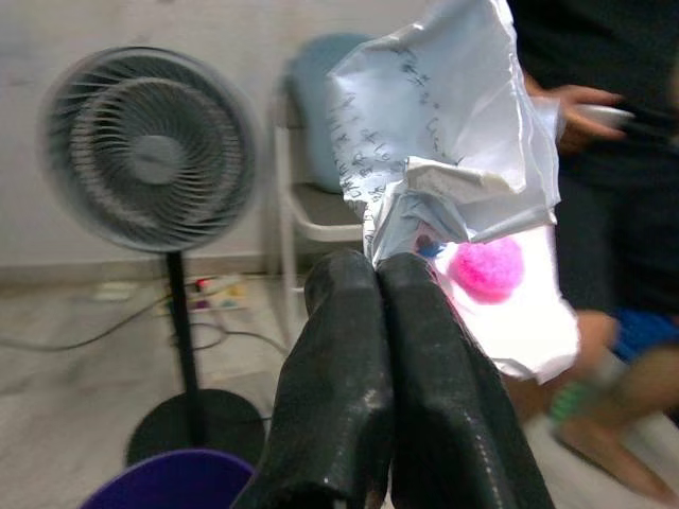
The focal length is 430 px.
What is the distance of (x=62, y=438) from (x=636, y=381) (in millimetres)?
1180

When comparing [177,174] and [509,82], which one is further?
[177,174]

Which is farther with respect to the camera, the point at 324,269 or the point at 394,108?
the point at 394,108

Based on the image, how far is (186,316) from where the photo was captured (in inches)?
30.20

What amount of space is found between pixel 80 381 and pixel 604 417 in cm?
120.1

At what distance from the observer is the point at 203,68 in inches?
21.15

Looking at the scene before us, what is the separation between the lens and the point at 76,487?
82.4cm

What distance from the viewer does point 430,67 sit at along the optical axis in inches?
4.96

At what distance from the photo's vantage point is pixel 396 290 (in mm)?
81

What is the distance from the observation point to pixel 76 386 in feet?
3.34

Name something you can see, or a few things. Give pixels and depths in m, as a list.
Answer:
- crumpled plastic wrapper [456,180]: 0.107 m

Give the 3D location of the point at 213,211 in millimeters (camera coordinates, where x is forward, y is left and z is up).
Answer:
(587, 170, 56)

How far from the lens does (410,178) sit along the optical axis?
115 millimetres

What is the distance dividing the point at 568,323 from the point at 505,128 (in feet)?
0.21

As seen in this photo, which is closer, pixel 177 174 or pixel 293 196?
pixel 177 174

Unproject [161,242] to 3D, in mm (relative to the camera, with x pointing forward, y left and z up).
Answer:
(582, 239, 14)

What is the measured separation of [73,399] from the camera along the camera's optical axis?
984 millimetres

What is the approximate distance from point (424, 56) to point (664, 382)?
0.97 metres
